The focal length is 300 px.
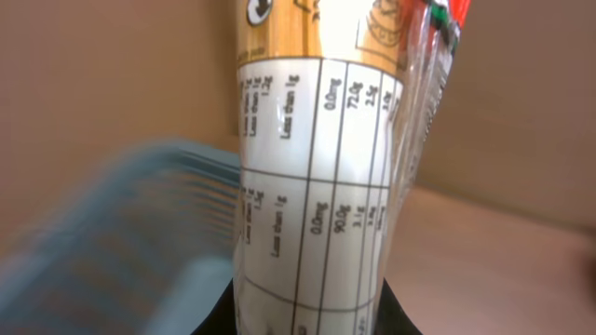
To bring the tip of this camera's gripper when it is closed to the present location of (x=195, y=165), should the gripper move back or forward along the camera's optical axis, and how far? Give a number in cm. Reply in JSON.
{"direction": "forward", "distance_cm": 27.7}

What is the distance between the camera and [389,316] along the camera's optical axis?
6.1cm

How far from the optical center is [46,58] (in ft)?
1.212

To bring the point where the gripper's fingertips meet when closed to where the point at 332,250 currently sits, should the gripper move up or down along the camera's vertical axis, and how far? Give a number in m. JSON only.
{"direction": "up", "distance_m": 0.019}

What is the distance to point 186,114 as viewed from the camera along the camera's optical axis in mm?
607

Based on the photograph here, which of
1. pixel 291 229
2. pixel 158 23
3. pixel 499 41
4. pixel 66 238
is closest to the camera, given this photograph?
pixel 291 229

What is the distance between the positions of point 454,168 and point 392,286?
0.263m

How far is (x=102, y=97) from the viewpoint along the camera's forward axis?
0.445m

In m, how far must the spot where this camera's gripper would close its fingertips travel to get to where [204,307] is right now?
0.426

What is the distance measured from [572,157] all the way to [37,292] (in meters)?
0.741

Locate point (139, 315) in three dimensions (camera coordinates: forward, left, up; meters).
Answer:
(0.418, 0.223, -0.206)

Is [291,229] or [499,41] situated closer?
[291,229]

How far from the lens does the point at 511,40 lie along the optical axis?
0.412 metres

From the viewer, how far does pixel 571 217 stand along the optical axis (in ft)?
1.843

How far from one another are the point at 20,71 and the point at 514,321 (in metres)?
0.779

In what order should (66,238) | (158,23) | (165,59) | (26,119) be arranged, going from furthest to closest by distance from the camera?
1. (165,59)
2. (158,23)
3. (26,119)
4. (66,238)

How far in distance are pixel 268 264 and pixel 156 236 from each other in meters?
0.417

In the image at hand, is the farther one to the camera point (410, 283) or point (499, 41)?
point (410, 283)

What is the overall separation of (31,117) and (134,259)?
8.71 inches

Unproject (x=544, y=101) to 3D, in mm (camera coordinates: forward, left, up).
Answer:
(445, -365, 99)

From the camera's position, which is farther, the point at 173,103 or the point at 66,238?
the point at 173,103

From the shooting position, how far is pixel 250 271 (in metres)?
0.060

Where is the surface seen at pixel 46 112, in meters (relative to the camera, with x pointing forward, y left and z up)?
(0.390, 0.330, 0.073)

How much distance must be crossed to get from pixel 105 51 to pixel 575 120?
69.1 centimetres

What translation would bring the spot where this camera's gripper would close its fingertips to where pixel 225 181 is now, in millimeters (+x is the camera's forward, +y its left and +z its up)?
(285, 91, 17)

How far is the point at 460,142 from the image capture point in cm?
55.6

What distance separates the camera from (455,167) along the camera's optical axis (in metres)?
0.598
